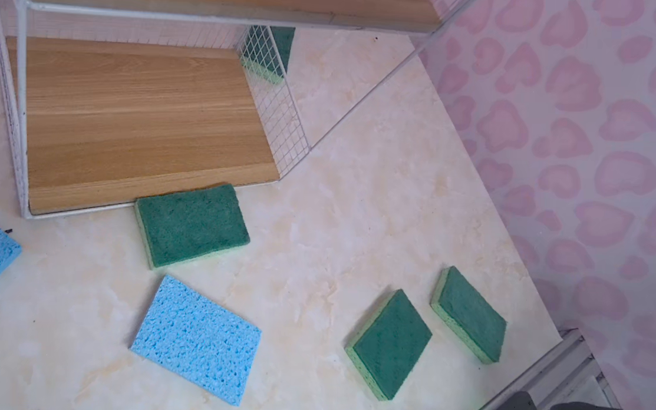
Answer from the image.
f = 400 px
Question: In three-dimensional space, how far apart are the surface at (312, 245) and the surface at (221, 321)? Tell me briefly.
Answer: The surface at (312, 245) and the surface at (221, 321) are 0.164 meters apart.

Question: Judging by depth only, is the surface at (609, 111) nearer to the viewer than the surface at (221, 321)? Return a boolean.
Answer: false

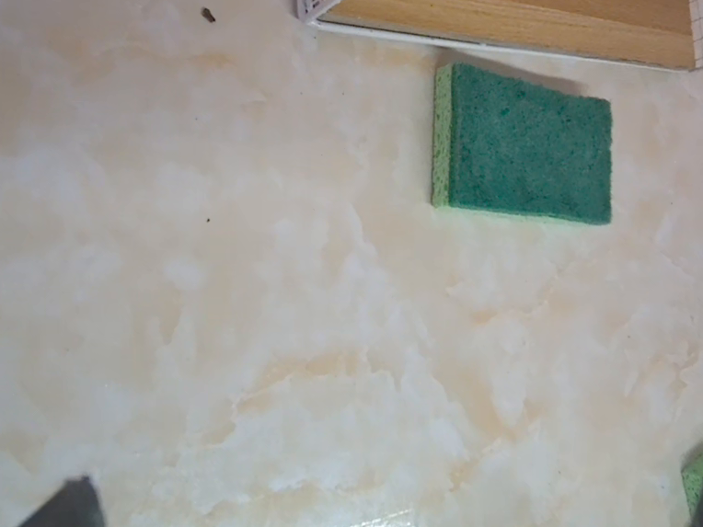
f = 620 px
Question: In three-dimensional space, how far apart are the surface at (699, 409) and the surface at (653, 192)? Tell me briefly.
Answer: The surface at (699, 409) and the surface at (653, 192) are 0.138 meters apart.

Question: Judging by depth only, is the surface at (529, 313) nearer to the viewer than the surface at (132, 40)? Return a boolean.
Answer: false

